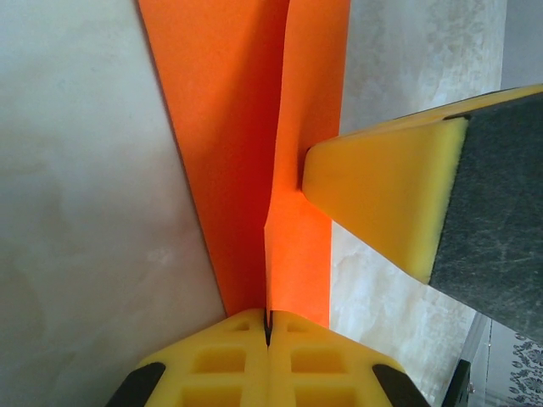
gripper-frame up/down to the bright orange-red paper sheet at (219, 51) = up: 7.0cm
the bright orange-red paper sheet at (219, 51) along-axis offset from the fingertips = 1.4cm
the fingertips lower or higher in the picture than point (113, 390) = higher
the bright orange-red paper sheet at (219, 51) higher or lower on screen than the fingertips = higher
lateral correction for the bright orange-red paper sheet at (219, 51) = left: 1.2cm
